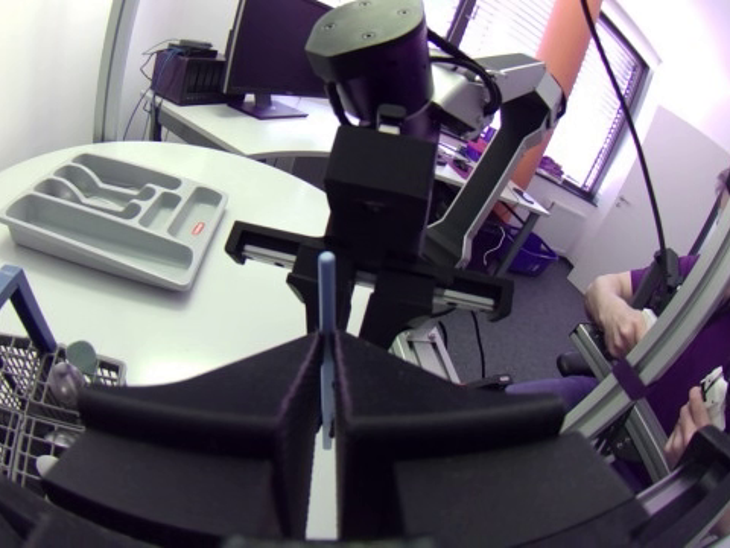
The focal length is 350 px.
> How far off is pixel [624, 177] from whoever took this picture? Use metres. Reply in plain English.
Pixel [624, 177] lies at roughly 2.867 m from the camera.
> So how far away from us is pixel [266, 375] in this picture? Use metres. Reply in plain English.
Pixel [266, 375] is at a depth of 0.063 m.
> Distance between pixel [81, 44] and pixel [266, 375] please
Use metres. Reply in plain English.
The distance from pixel [81, 44] to pixel [266, 375] is 1.234 m.
